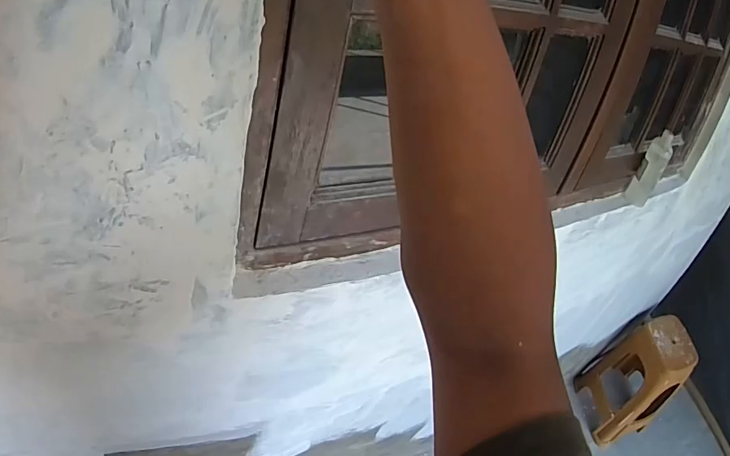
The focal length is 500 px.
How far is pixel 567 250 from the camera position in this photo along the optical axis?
0.892m

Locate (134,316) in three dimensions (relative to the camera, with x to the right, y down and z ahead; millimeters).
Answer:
(-234, 99, 479)

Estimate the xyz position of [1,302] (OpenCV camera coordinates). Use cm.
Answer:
(-34.4, 8.9, 39.2)

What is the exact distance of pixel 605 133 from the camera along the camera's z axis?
739mm

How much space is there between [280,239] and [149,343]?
0.193 metres

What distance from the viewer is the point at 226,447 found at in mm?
897

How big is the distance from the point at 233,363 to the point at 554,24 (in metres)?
0.570

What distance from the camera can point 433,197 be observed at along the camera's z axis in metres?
0.224

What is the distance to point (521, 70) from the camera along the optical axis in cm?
54.9

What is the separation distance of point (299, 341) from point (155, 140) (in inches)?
15.17

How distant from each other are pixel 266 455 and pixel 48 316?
724 millimetres

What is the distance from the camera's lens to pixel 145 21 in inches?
11.13

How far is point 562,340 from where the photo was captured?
1.416 metres

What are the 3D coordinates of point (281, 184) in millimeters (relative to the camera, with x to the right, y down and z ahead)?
(-82, -43, 485)

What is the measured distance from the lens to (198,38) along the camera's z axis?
12.16 inches

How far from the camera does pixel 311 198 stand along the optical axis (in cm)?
51.9
